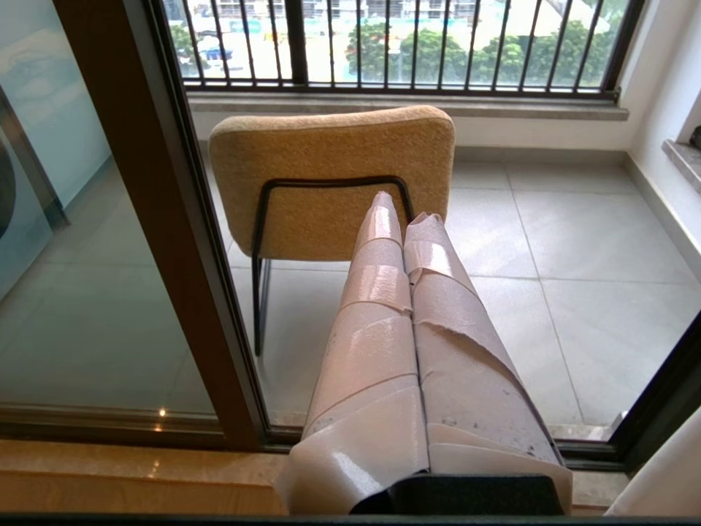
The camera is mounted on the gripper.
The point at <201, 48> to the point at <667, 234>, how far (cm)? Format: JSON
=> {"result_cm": 226}
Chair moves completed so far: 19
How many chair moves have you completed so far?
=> 19 chair moves
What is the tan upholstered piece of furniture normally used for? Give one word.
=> Sitting
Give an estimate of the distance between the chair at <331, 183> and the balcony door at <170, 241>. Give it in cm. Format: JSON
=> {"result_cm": 44}
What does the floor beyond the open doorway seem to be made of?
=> It seems to be made of large grey tiles.
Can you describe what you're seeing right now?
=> I see my two tape-wrapped gripper fingers reaching through an open sliding door toward a tan chair on a tiled balcony with a dark railing.
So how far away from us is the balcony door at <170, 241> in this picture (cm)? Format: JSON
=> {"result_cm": 80}
